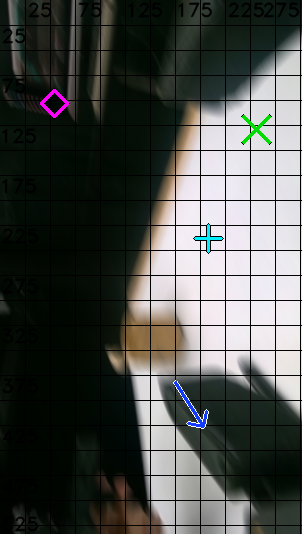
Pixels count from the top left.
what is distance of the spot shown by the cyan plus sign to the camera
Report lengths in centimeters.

36.4 cm

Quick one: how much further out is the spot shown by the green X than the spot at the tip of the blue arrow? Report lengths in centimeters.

22.3 cm

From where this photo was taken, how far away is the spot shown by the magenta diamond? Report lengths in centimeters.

146.0 cm

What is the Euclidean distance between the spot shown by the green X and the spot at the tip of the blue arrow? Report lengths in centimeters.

30.3 cm

